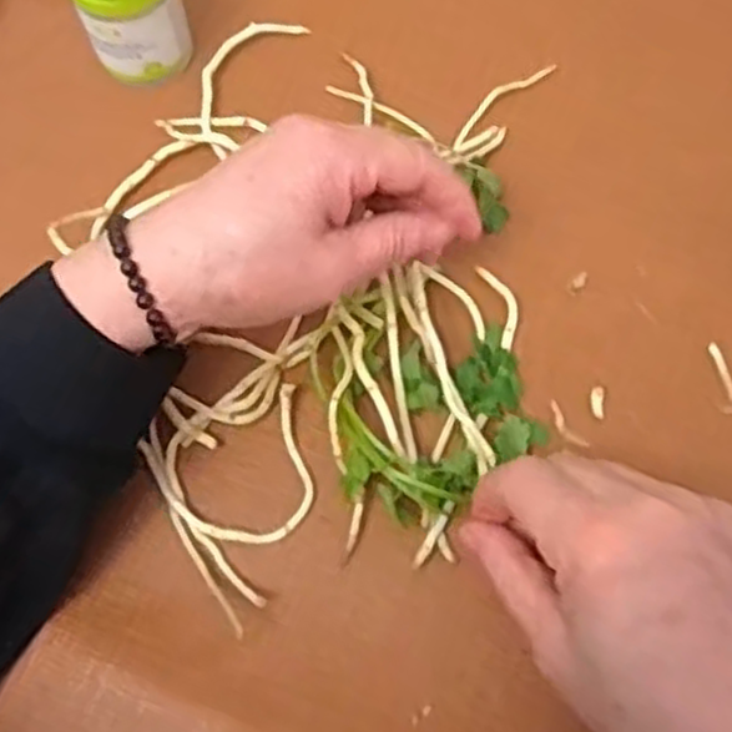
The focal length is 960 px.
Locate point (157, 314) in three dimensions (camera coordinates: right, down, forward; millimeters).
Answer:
(-70, -18, 322)

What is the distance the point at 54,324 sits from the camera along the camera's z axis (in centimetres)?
32.6

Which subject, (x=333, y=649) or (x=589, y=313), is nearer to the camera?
(x=333, y=649)

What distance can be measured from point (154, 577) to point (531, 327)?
0.626 feet

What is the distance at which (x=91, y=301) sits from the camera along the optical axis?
31.6cm

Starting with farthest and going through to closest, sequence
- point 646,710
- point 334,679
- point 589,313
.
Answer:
point 589,313
point 334,679
point 646,710

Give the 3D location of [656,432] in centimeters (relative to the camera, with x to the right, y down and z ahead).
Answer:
(12.3, 2.6, 41.8)

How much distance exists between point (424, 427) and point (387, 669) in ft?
0.311

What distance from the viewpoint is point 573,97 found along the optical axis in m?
0.474

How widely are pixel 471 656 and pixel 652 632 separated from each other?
0.330 ft

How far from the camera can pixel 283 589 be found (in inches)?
15.66

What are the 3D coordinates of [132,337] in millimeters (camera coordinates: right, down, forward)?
(-79, -11, 323)

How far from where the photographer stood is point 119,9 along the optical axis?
1.364 ft

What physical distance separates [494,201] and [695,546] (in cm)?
18.5

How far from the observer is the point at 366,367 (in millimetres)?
405

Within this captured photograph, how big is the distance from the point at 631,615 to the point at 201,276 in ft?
0.559

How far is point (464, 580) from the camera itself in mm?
398

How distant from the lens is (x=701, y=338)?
1.411ft

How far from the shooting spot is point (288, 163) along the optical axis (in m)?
0.322

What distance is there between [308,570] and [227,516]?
0.040 meters

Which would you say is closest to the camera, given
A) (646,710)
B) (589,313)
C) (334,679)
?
(646,710)

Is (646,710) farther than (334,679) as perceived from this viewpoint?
No

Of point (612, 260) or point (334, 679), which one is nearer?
point (334, 679)
